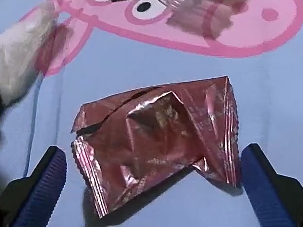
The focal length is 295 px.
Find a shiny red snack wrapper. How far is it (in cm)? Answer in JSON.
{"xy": [160, 133], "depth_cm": 12.6}
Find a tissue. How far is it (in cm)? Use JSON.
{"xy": [11, 57], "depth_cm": 17.3}
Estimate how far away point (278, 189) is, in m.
0.080
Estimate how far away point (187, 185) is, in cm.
12.1
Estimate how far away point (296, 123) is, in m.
0.122
